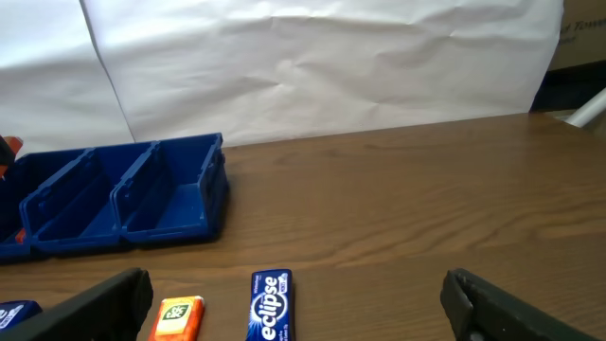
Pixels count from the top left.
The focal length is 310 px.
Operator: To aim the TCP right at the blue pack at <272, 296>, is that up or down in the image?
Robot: Down
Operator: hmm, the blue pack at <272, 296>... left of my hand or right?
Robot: Left
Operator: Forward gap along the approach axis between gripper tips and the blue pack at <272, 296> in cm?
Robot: About 11.3 cm
